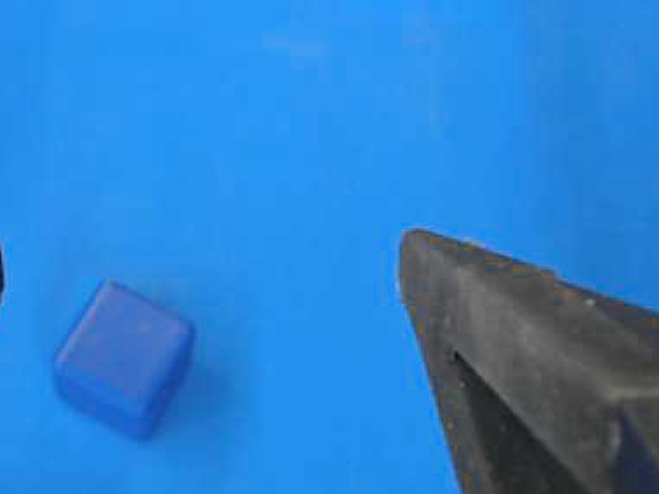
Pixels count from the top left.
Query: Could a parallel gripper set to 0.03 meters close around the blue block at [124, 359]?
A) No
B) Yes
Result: A
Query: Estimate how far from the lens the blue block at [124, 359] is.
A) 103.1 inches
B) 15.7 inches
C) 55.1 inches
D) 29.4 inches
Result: B
